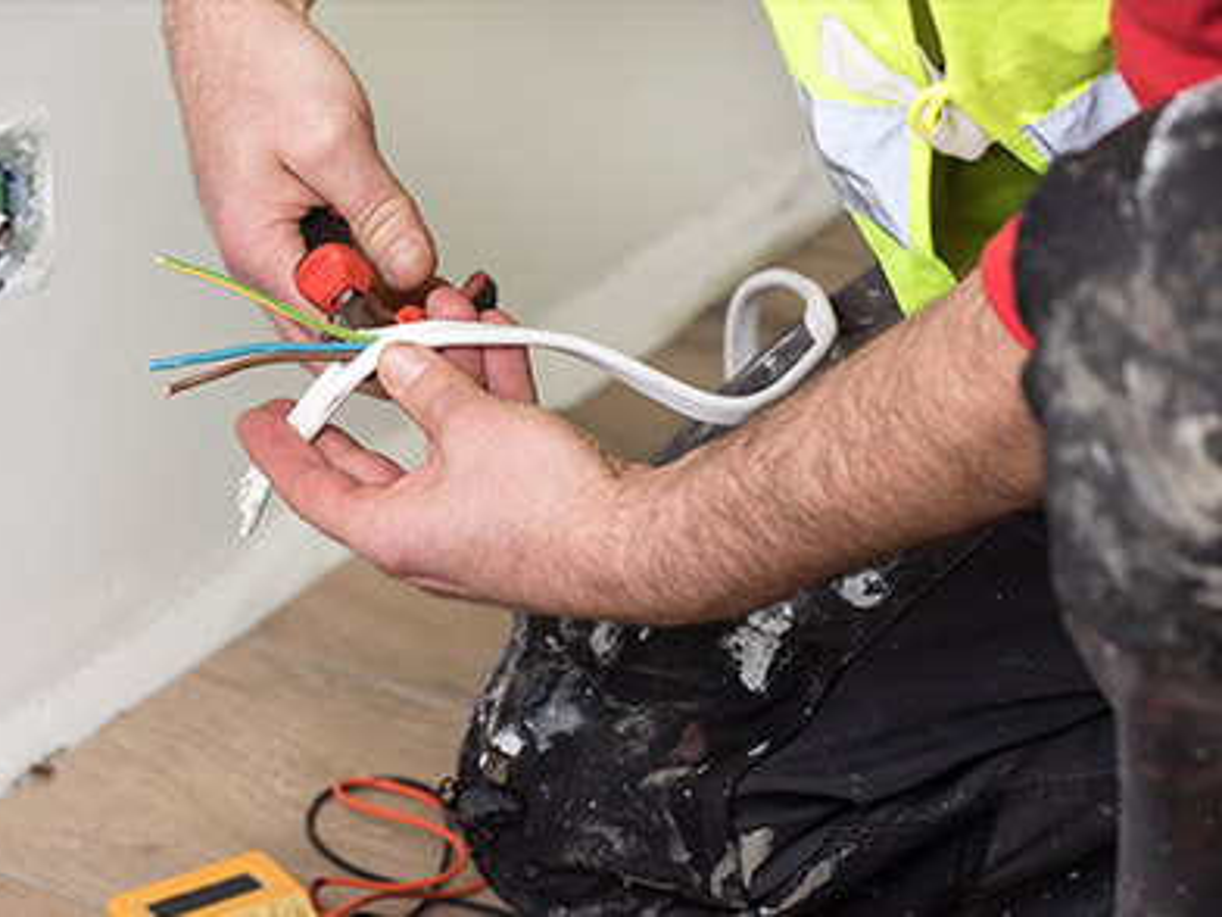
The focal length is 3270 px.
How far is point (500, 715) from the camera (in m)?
1.495
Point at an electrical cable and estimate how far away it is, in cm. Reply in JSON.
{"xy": [581, 350], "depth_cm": 133.7}
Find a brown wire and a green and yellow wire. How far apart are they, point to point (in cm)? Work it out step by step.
Brown wire: at (250, 363), depth ≈ 134.1 cm
Green and yellow wire: at (266, 300), depth ≈ 135.4 cm
Gap across the image ≈ 2.7 cm
Depth gap = 135.4 - 134.1 = 1.3 cm
Distance = sqrt(gap across the image^2 + depth gap^2) = sqrt(2.7^2 + 1.3^2) = 3.0 cm
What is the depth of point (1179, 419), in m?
1.021
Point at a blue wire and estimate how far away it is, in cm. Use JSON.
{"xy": [254, 350], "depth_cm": 132.8}
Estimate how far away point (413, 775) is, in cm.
173.5
